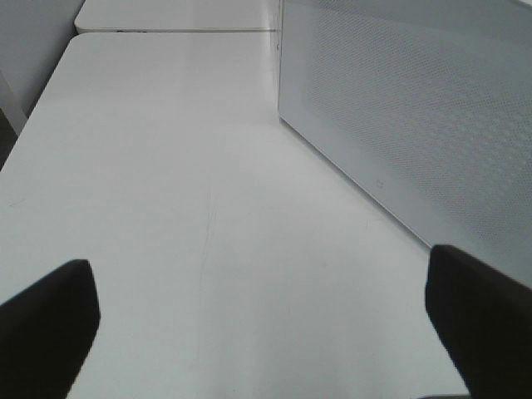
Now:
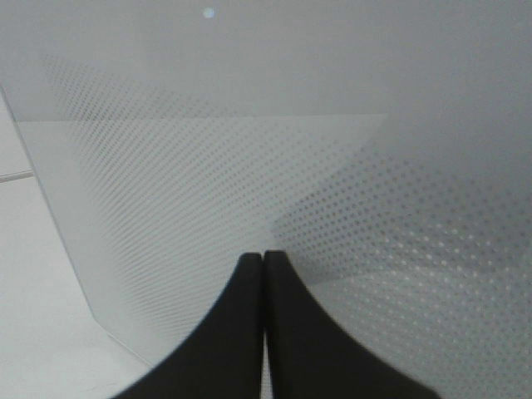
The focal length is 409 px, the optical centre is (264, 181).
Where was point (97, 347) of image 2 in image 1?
[276, 123]
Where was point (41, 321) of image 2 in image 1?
[247, 105]
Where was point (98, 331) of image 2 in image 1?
[277, 116]
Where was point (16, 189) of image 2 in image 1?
[227, 32]
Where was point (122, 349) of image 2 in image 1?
[289, 127]
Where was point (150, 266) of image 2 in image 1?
[329, 72]
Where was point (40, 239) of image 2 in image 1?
[244, 65]
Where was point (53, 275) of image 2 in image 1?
[252, 85]
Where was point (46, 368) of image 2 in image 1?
[251, 125]
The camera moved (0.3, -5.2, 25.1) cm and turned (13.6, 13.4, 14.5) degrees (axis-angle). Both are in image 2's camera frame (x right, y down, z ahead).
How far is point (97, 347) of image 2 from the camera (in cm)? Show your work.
Same point in image 1: (276, 123)
Lens distortion: small
With the camera's turn undone = (276, 123) rotated by (-13.6, -13.4, -14.5) degrees = (177, 231)
Shift in y = 231 - 347 = -116 px
Pixels from centre = 231 - 181 = 50 px
Depth = (focal length * move down - pixels from centre * move ahead) / shift = (409 * (-5.2) - 50 * 25.1) / (-116) = (-2126.8 - 1255) / (-116) = -3381.8 / (-116) = 29.2 cm
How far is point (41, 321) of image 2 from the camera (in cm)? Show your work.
Same point in image 1: (247, 105)
Lens distortion: small
With the camera's turn undone = (247, 105) rotated by (-13.6, -13.4, -14.5) degrees = (143, 221)
Shift in x = 143 - 41 = 102 px
Pixels from centre = 143 - 264 = -121 px
Depth = (focal length * move right - pixels from centre * move ahead) / shift = (409 * 0.3 - (-121) * 25.1) / 102 = (122.7 - (-3037.1)) / 102 = 3159.8 / 102 = 31.0 cm
